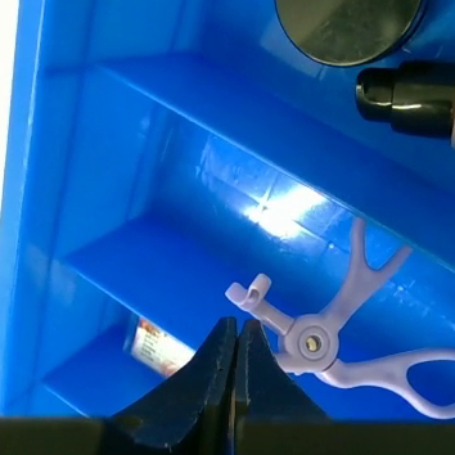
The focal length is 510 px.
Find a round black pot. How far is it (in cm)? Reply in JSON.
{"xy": [351, 5], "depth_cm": 14.7}
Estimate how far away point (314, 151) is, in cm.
17.0
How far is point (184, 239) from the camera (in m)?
0.247
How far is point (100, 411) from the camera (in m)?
0.253
